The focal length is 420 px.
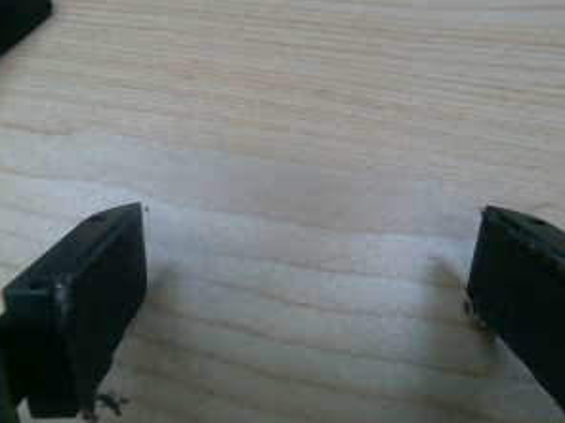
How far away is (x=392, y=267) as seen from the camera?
0.105 meters

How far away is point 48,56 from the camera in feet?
0.444

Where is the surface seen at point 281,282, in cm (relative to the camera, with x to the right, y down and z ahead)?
(0.0, 1.8, 10.3)

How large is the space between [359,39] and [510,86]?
0.167 feet

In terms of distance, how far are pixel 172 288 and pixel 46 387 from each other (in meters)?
0.041

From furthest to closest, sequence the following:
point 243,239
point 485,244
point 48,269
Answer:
point 243,239, point 485,244, point 48,269

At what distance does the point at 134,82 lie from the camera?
131mm

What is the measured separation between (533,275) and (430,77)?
0.083m

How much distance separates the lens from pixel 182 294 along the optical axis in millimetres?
100

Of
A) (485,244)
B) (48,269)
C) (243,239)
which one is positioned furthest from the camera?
(243,239)

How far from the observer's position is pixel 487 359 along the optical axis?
0.096 m

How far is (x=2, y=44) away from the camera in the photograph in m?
0.135

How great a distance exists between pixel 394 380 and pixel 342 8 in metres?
0.124

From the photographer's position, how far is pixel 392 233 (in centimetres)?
11.0

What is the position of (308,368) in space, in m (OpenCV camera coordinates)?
(0.006, 0.035, 0.094)

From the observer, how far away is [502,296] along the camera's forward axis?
3.15 inches

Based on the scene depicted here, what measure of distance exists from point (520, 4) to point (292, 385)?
15.4cm

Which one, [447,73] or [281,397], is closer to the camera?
[281,397]

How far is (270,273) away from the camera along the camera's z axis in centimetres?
10.4

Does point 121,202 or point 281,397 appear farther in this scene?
point 121,202

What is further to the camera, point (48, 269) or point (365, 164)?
point (365, 164)

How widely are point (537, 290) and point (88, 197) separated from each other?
0.347 feet

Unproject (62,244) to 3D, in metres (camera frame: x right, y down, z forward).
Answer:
(-0.038, 0.006, 0.070)
